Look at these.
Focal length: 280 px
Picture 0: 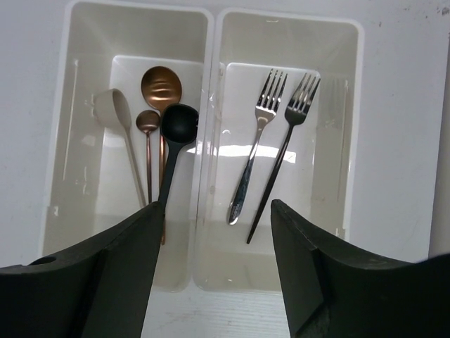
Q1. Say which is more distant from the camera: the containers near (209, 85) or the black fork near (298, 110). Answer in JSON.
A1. {"result": "black fork"}

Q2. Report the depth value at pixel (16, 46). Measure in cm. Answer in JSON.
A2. {"result_cm": 35.2}

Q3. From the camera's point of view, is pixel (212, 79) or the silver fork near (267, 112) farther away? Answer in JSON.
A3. {"result": "silver fork near (267, 112)"}

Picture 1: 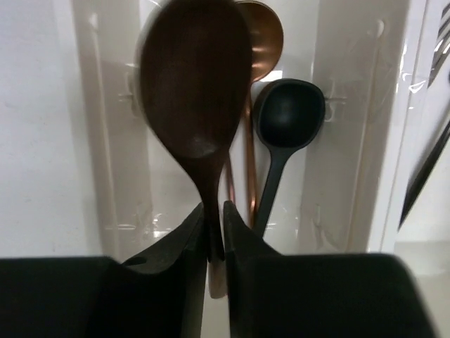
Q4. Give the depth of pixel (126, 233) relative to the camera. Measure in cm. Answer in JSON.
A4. {"result_cm": 16.6}

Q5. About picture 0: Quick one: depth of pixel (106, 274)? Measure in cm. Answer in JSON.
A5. {"result_cm": 7.9}

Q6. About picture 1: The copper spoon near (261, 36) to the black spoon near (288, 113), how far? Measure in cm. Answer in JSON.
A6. {"result_cm": 5.0}

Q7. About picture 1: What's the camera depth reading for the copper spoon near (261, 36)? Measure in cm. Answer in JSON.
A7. {"result_cm": 16.8}

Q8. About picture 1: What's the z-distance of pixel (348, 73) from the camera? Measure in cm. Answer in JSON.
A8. {"result_cm": 15.4}

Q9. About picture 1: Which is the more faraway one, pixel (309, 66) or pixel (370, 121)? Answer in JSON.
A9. {"result": "pixel (309, 66)"}

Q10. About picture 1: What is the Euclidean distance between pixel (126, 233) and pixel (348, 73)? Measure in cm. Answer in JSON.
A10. {"result_cm": 15.8}

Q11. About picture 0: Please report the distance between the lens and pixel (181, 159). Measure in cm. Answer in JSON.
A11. {"result_cm": 34.4}

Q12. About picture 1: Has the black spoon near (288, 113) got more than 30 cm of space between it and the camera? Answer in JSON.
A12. {"result": false}

